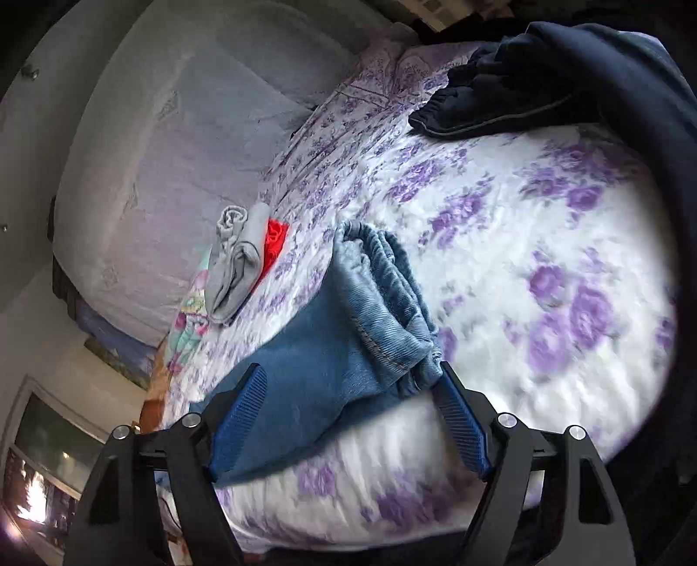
**Please estimate how far the elastic leg cuffs at 384,301 lies from pixel 388,108. (in mm) Digits only.**
608

**Pixel 553,291 closer than the elastic leg cuffs at 384,301? Yes or no?**
yes

**Along the viewing direction, how far away is pixel 257,185 in mm? Digits only.**
854

**Is pixel 250,381 nearer the camera than pixel 388,108 is? Yes or no?**
yes

**how far apart pixel 488,117 and pixel 575,350
(in mm) Digits only.**
198

